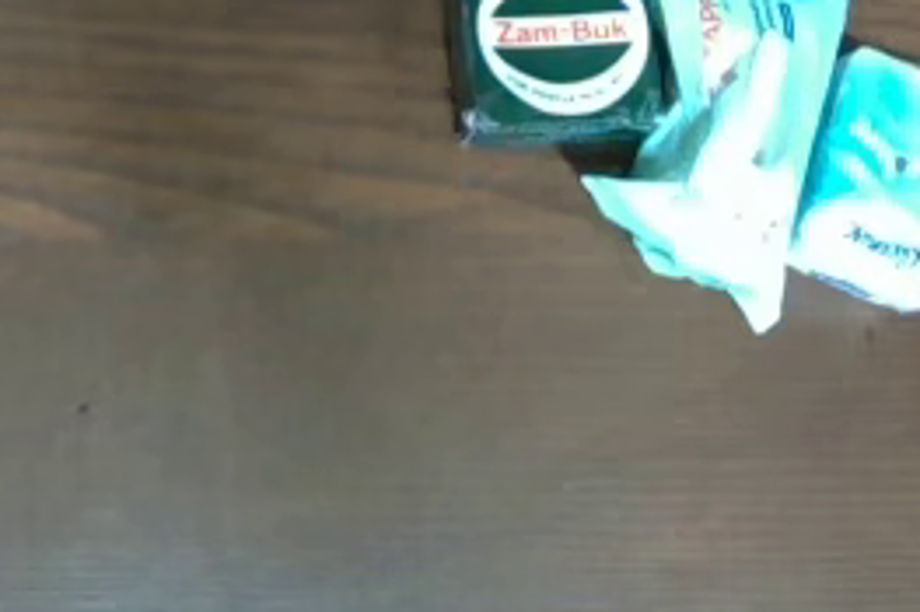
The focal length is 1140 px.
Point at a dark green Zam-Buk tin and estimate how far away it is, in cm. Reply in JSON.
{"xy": [561, 71], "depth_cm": 36.1}
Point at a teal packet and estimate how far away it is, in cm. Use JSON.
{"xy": [904, 131], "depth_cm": 36.3}
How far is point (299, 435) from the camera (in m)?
0.36
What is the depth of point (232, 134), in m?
0.37
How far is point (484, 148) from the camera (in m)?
0.38
